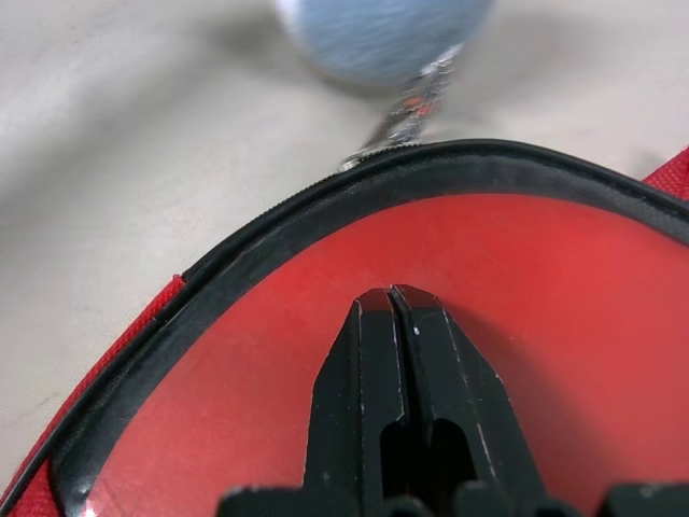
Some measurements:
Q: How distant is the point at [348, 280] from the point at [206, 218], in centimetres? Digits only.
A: 6.8
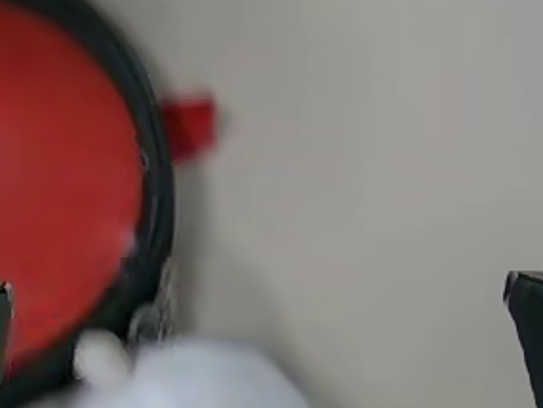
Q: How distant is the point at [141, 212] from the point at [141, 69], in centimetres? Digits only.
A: 5.4
